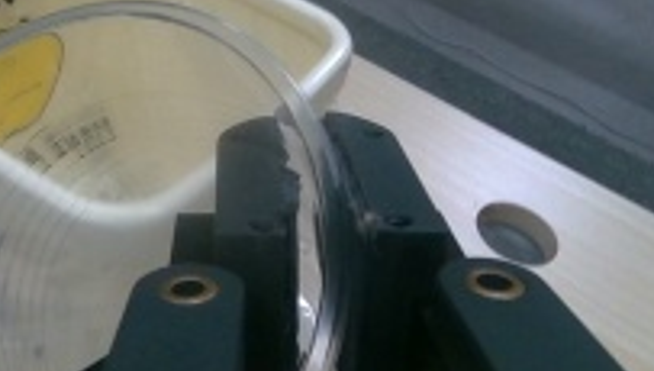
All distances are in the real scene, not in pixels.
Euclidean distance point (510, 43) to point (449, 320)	1.8 m
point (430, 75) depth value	1.6 m
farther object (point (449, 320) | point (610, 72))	point (610, 72)
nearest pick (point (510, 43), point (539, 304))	point (539, 304)
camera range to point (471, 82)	1.7 m
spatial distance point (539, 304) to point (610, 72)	1.9 m
